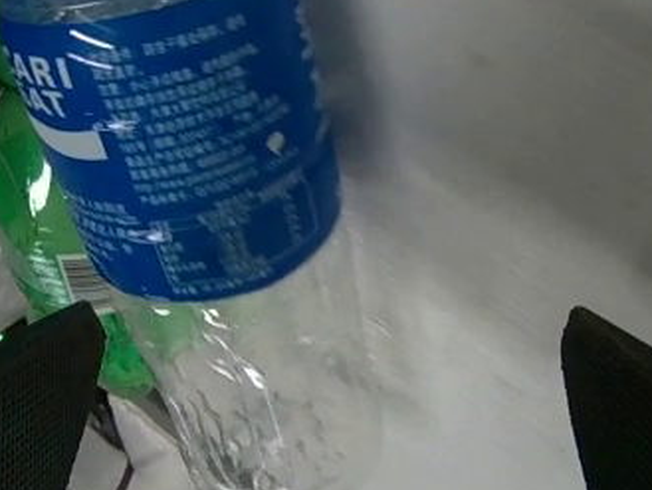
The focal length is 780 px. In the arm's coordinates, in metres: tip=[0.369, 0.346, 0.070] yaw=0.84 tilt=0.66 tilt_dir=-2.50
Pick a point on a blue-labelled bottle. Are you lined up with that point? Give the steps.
Blue-labelled bottle: at (149, 14)
Where the gripper would land if lowered straight down: (472, 175)
Offset right in the image ≈ -0.047 m
Offset up in the image ≈ 0.045 m
Image right, in the arm's axes = (cos(yaw), sin(yaw)) = (cos(0.84), sin(0.84)) = (0.667, 0.745)
Image up, in the arm's axes = (-sin(yaw), cos(yaw)) = (-0.745, 0.667)
Move = offset right * image right + offset up * image up = -0.047 * (0.667, 0.745) + 0.045 * (-0.745, 0.667) = (-0.065, -0.005) m
Target = tip + move = (0.369, 0.346) + (-0.065, -0.005) = (0.304, 0.341) m
Distance to move = sqrt((-0.065)^2 + (-0.005)^2) = 0.065 m
Lined up (within 0.02 m)? 0.065 >= 0.02, so no
